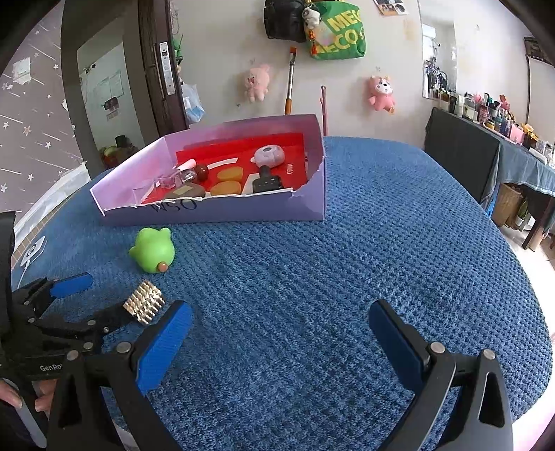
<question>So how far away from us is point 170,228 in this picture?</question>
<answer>roughly 23 cm</answer>
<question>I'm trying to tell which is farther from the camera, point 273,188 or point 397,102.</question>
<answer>point 397,102</answer>
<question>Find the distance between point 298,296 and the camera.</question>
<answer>roughly 15 cm</answer>
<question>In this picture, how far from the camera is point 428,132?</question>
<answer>roughly 112 cm</answer>
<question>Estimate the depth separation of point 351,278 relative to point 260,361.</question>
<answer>roughly 4 cm</answer>
